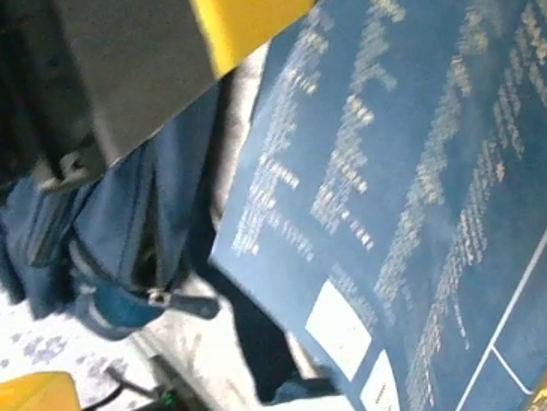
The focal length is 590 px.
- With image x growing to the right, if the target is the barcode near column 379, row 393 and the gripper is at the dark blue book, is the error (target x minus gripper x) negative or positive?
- negative
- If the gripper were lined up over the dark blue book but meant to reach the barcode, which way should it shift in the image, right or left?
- left
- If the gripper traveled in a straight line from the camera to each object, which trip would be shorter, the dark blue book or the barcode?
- the dark blue book
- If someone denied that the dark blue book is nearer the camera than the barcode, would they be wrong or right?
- wrong
